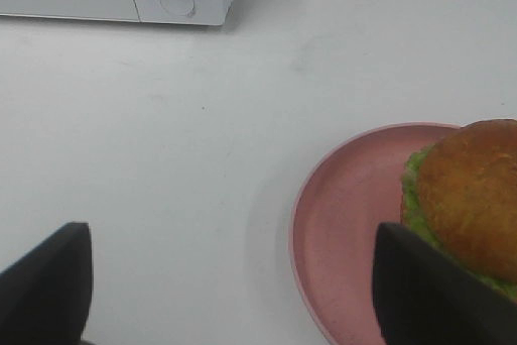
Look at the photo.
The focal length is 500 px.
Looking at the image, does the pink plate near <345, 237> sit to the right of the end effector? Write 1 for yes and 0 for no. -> 1
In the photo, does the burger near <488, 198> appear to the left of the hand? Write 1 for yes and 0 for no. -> 0
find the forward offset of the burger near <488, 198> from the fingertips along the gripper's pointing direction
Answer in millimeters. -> Estimated 147 millimeters.
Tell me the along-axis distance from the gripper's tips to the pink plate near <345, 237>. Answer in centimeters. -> I'd say 21.7 centimeters.
